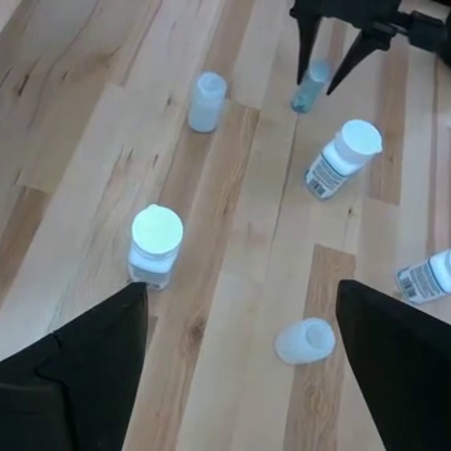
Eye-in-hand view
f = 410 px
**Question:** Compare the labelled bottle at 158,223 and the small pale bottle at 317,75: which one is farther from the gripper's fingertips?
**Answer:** The small pale bottle

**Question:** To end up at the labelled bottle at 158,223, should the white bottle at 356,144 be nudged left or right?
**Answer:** Left

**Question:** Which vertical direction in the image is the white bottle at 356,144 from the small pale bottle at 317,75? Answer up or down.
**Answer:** Down

